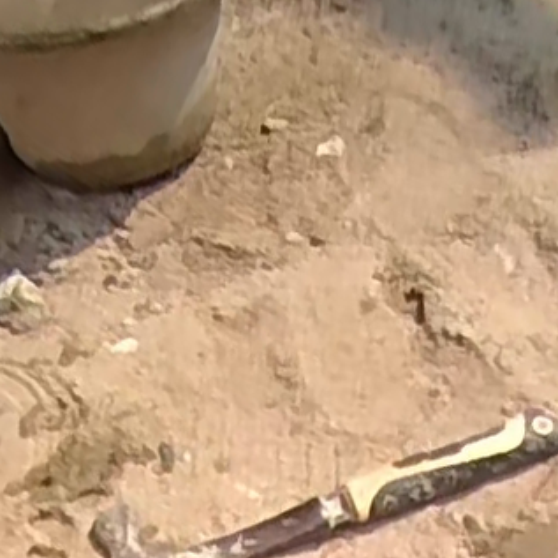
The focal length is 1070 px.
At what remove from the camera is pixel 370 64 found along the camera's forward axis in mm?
978

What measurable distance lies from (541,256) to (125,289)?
31.7 centimetres

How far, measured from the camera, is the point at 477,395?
27.98 inches

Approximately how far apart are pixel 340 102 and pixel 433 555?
1.478 feet

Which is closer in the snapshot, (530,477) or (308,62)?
(530,477)

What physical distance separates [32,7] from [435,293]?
39.8cm

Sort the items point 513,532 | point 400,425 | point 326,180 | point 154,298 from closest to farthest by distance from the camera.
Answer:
point 513,532 < point 400,425 < point 154,298 < point 326,180

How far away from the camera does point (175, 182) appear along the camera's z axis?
887 millimetres

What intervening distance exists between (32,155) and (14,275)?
0.107 m

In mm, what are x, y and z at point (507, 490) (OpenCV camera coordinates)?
(145, 134, 669)

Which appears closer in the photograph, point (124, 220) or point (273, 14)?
point (124, 220)

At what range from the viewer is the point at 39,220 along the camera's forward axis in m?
0.844

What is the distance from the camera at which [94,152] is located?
0.859 m

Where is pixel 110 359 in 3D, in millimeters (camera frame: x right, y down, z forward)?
(-117, 56, 756)

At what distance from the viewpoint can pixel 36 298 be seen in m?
0.806

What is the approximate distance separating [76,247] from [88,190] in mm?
54

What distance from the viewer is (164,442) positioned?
2.336 ft

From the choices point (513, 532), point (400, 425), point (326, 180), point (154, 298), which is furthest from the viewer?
point (326, 180)

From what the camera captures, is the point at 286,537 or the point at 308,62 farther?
the point at 308,62

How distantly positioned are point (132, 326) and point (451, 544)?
0.280 meters

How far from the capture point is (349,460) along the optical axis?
693 mm

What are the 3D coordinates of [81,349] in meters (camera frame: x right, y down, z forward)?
(-0.138, 0.050, 0.768)

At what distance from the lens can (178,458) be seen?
70.4cm
